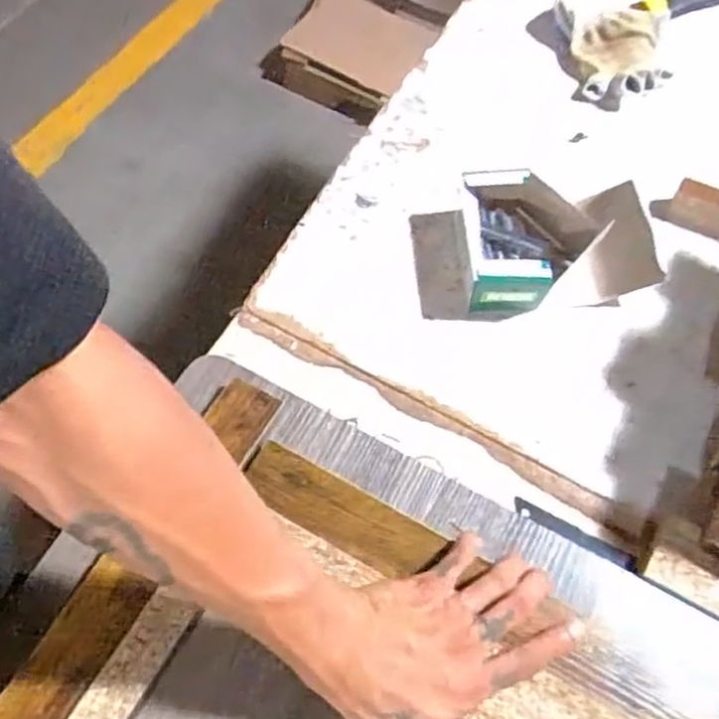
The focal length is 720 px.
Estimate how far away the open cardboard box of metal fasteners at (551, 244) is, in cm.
60.2
